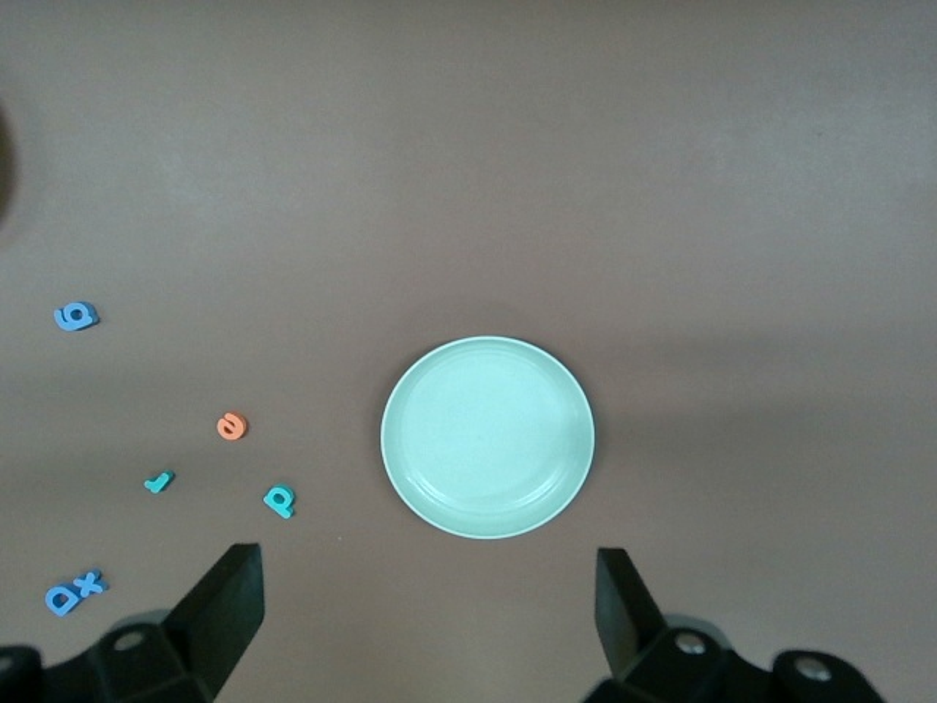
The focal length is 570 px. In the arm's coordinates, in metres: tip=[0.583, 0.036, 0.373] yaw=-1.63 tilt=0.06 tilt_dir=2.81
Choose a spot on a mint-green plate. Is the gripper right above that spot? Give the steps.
Mint-green plate: at (486, 428)
Where the gripper would land: (462, 351)
Gap right in the picture ≈ 0.023 m
Gap up in the picture ≈ -0.078 m
Picture right, in the arm's axes = (cos(yaw), sin(yaw)) = (cos(-1.63), sin(-1.63)) = (-0.059, -0.998)
Picture up, in the arm's axes = (-sin(yaw), cos(yaw)) = (0.998, -0.059)
Move = gap right × picture right + gap up × picture up = 0.023 × (-0.059, -0.998) + (-0.078) × (0.998, -0.059) = (-0.079, -0.018) m
Goal = tip + move = (0.583, 0.036) + (-0.079, -0.018) = (0.504, 0.018) m
Distance to move = √((-0.079)² + (-0.018)²) = 0.081 m
Lined up (within 0.02 m)? 0.081 ≥ 0.02, so no
